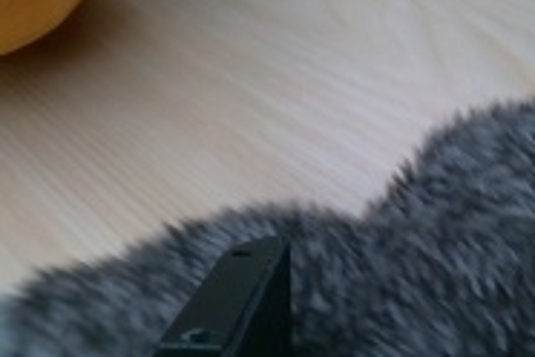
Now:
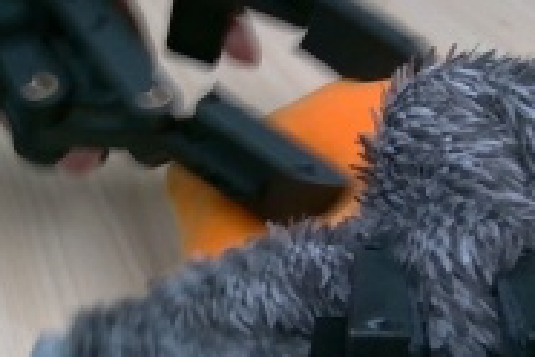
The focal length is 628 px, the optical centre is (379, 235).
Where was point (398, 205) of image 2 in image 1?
moved
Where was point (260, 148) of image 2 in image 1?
moved
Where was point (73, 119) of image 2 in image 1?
moved
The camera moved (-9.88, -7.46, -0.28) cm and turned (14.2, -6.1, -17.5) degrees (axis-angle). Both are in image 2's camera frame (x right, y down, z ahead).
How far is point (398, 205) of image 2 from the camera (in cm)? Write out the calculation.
Match in image 1: it moved, so can't triangulate
Depth ≈ 9.3 cm
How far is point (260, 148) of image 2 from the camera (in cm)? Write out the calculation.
Match in image 1: it moved, so can't triangulate
Depth ≈ 12.5 cm
